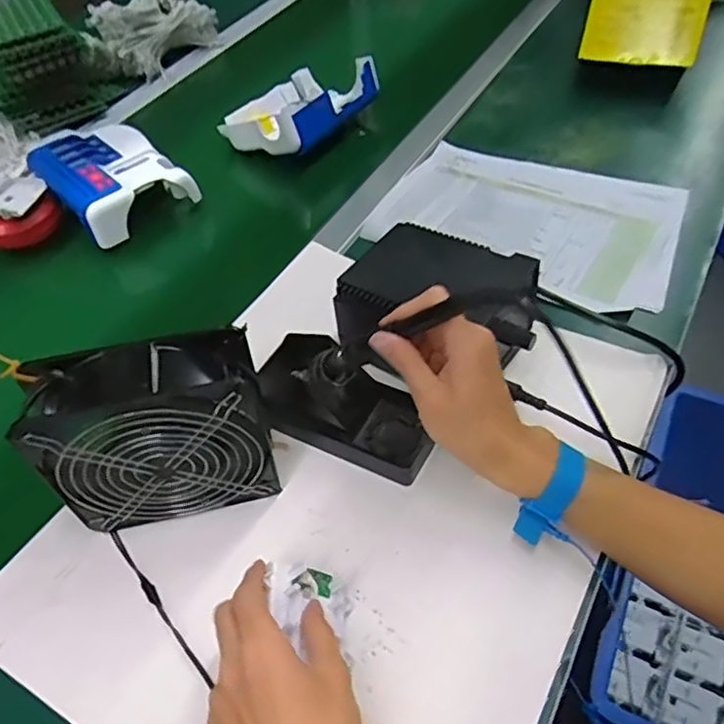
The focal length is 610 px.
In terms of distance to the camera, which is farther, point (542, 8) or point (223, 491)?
point (542, 8)

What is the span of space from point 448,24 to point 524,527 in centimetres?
131.4

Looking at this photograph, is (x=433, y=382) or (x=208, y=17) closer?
(x=433, y=382)

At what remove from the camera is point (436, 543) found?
44.2 centimetres

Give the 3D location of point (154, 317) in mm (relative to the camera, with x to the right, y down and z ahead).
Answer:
(-257, -53, 751)

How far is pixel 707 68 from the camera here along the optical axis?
0.825 meters

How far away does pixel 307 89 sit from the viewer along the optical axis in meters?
0.868

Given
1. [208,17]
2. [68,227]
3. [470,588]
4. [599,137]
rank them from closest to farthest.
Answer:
[470,588] → [68,227] → [599,137] → [208,17]

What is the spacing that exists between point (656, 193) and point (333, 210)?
1.250 ft

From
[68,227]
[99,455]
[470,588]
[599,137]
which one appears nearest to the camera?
[99,455]

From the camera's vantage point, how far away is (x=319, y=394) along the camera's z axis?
47.4cm

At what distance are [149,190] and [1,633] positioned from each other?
49.2 centimetres

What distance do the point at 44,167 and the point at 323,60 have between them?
82.1cm

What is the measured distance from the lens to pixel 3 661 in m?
0.399

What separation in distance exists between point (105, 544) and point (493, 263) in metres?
0.391

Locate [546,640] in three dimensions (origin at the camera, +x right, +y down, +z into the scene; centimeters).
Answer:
(12.5, 19.0, 40.2)

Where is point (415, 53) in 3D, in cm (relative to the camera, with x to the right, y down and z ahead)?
(11.6, -68.0, 140.8)

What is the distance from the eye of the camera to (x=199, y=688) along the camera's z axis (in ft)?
1.254

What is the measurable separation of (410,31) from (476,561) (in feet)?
4.231

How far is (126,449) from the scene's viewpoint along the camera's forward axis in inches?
15.28

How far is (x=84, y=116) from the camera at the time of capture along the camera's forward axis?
900 mm

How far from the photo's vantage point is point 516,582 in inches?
16.60

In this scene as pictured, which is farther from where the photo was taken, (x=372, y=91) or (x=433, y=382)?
(x=372, y=91)
